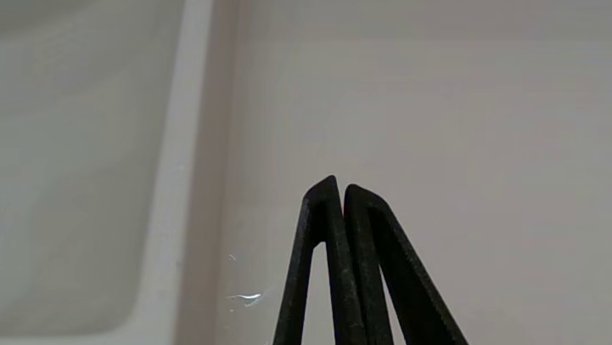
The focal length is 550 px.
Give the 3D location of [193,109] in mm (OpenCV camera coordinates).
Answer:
(-49, -27, 241)

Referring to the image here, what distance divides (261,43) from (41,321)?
0.207 metres

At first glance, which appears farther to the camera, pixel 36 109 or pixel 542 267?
pixel 36 109

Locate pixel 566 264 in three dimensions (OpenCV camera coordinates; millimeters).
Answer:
(126, 45, 260)

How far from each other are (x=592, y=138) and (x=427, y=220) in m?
0.113

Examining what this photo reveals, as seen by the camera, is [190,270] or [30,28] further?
[30,28]

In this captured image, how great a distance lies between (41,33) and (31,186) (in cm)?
14.1

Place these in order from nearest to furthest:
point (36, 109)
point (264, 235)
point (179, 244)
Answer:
1. point (179, 244)
2. point (264, 235)
3. point (36, 109)

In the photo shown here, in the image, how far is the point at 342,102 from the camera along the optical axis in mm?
323

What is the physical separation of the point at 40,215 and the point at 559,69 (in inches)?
12.78

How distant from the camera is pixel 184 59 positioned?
25.6cm

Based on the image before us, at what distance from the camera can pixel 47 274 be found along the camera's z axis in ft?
0.958

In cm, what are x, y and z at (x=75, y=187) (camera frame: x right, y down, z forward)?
(-13.9, 0.9, 32.8)

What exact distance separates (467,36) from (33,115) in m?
0.293

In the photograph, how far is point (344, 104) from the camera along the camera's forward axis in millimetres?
322

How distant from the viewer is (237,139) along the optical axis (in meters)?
0.307

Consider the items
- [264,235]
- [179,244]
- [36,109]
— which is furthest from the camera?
[36,109]

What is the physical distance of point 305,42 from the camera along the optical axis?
0.355m

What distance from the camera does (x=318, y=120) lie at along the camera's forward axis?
1.033 ft

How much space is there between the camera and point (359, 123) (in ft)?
1.027

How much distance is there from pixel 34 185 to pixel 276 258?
0.174 m

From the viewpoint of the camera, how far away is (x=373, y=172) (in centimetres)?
29.2

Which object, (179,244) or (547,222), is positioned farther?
(547,222)
